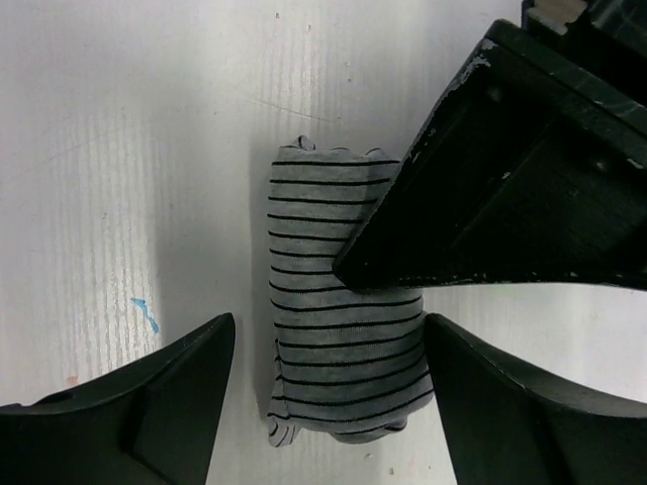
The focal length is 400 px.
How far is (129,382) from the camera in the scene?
82 millimetres

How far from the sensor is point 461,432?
0.348 feet

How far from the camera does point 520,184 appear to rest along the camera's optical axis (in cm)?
10.1

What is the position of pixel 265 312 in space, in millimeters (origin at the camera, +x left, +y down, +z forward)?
(28, 27, 166)

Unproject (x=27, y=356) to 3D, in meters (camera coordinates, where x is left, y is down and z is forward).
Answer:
(0.112, 0.040, 0.145)

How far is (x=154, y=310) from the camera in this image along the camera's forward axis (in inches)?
6.09

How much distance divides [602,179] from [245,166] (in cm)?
12.0

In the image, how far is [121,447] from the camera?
70 millimetres

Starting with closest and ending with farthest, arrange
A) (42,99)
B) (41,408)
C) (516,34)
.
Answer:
(41,408) < (516,34) < (42,99)

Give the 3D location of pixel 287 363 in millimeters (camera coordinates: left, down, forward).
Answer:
(16, 41, 142)

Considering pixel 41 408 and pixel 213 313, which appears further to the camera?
pixel 213 313

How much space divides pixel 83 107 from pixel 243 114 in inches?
2.24

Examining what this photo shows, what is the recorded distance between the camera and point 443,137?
4.14 inches

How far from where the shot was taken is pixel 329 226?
0.137 m

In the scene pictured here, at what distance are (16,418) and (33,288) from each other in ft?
0.393

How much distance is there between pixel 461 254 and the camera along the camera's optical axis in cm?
11.3

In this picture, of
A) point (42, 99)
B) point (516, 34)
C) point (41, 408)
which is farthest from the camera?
point (42, 99)

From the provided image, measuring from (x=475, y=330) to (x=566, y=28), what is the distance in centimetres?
14.4

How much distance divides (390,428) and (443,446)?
66 mm

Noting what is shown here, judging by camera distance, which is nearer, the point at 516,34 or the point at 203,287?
the point at 516,34

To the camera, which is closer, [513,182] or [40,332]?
[513,182]

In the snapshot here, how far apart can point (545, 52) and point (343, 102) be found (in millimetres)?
95

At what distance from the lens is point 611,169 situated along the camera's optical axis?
0.091 m
